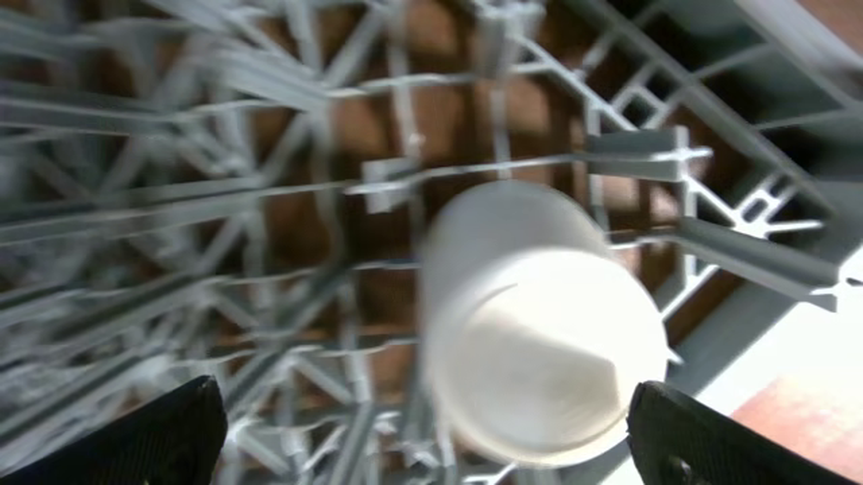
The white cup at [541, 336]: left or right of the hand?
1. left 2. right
2
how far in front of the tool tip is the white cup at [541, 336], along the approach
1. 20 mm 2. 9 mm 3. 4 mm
1
